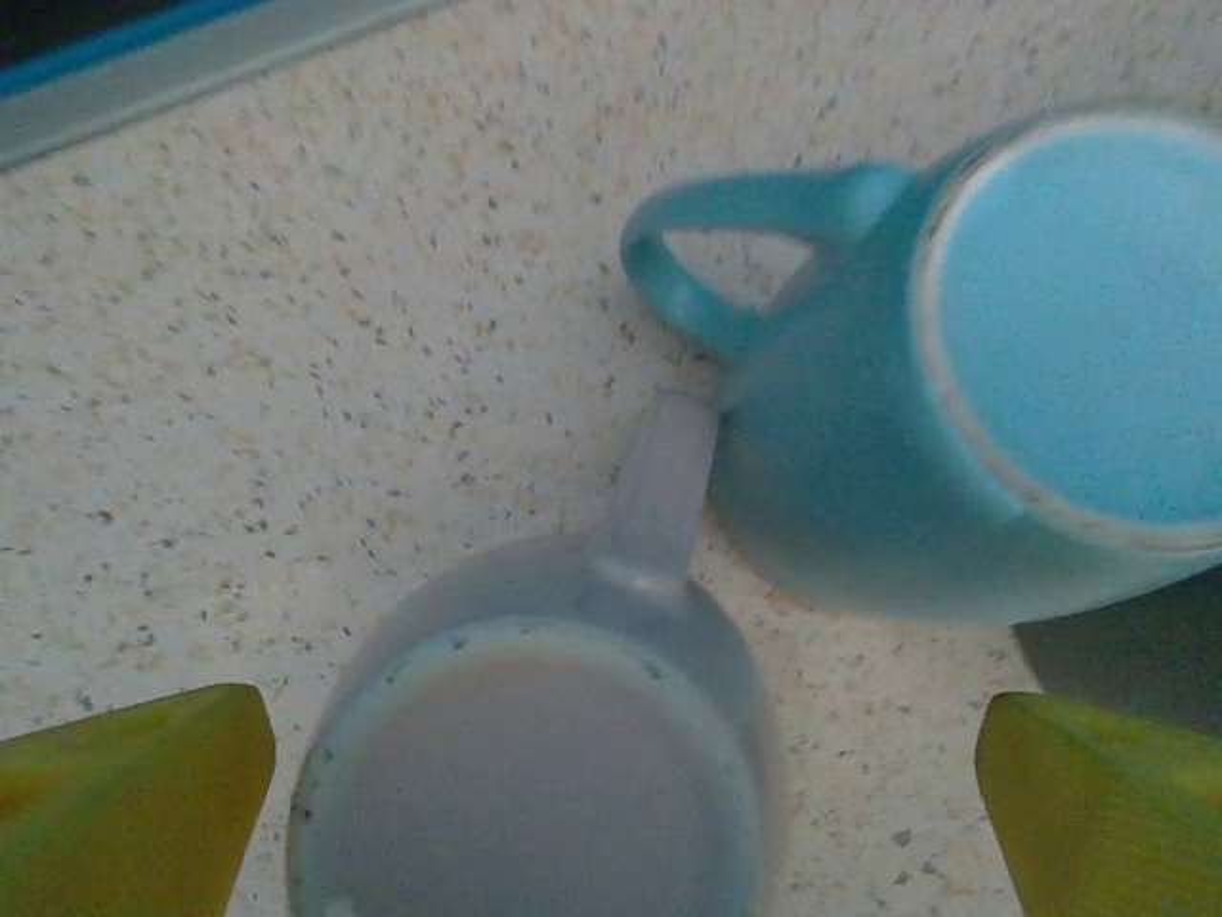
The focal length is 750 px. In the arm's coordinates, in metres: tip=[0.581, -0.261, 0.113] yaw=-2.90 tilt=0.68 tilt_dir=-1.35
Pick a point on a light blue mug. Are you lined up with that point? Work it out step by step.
Light blue mug: pixel (974, 402)
Where the gripper would land if it went straight down: (621, 730)
Error right in the picture ≈ 0.042 m
Error up in the picture ≈ 0.039 m
Picture right, in the arm's axes = (cos(yaw), sin(yaw)) = (cos(-2.90), sin(-2.90)) = (-0.971, -0.239)
Picture up, in the arm's axes = (-sin(yaw), cos(yaw)) = (0.239, -0.971)
Move = error right * picture right + error up * picture up = 0.042 * (-0.971, -0.239) + 0.039 * (0.239, -0.971) = (-0.031, -0.048) m
Goal = tip + move = (0.581, -0.261) + (-0.031, -0.048) = (0.550, -0.309) m
Distance to move = sqrt((-0.031)^2 + (-0.048)^2) = 0.057 m
Lined up (within 0.02 m)? 0.057 >= 0.02, so no
